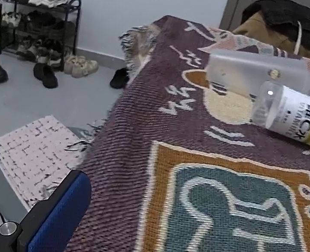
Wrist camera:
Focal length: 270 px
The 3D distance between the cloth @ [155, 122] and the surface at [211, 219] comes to 12.6 centimeters.
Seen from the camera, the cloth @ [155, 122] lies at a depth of 28.9 centimeters.
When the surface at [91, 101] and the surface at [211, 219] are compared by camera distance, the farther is the surface at [91, 101].
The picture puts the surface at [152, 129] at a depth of 28.0 centimeters.
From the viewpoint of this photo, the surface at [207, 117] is 32.7 centimeters away.
